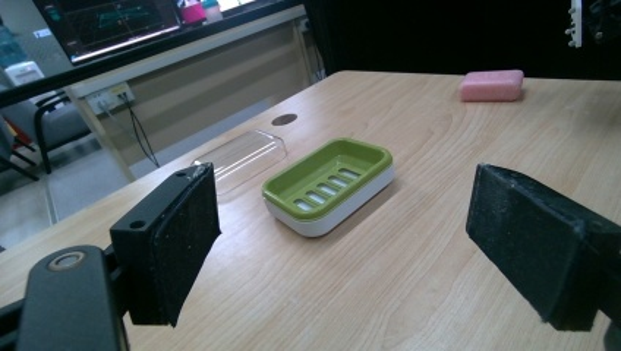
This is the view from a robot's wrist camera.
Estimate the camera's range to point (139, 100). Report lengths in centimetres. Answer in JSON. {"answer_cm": 142.3}
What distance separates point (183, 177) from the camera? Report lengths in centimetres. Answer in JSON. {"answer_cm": 8.9}
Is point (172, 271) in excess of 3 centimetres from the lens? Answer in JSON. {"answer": true}
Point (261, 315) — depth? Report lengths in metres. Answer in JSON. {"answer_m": 0.257}
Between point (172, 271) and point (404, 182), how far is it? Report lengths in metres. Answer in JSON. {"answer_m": 0.308}
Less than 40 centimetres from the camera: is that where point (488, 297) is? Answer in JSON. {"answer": true}
